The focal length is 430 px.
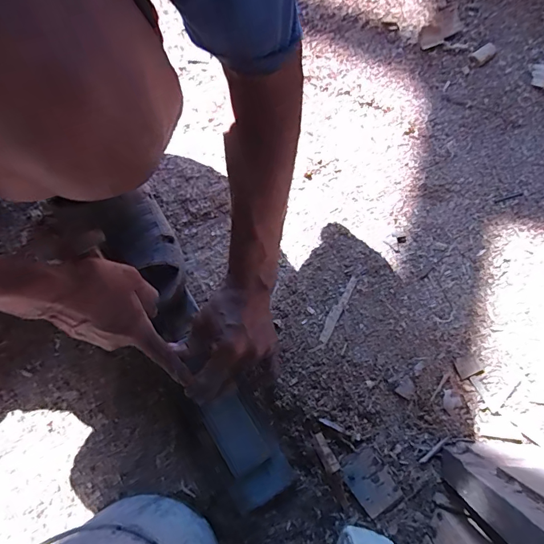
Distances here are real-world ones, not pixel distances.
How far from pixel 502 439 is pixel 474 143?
439 millimetres

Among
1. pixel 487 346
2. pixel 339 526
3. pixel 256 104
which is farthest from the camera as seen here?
pixel 487 346

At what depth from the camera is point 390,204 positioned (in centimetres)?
63.0

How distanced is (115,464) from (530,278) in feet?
1.995

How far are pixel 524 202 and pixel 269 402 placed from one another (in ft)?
1.555

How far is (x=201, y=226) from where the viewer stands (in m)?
0.644

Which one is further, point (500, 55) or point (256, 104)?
point (500, 55)

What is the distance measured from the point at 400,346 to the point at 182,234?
13.62 inches

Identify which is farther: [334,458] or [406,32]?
[406,32]

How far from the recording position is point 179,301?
573 millimetres

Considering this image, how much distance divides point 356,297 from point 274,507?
0.289m

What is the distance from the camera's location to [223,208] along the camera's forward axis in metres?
0.645

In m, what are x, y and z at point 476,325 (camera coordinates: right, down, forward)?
(0.283, 0.074, 0.557)

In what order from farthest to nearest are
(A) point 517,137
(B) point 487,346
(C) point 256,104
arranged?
(A) point 517,137
(B) point 487,346
(C) point 256,104

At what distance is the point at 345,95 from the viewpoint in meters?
0.676

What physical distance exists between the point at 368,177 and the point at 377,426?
364 millimetres

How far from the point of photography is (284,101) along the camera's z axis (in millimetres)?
426

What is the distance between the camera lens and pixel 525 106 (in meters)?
0.651

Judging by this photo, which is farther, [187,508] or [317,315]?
[317,315]

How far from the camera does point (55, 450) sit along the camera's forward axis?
1.817 feet

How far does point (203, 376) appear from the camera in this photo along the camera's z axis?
47.8 centimetres

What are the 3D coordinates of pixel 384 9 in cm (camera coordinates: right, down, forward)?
(17.6, -40.2, 68.3)

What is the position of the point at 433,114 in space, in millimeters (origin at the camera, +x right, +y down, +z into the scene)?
(253, -243, 665)
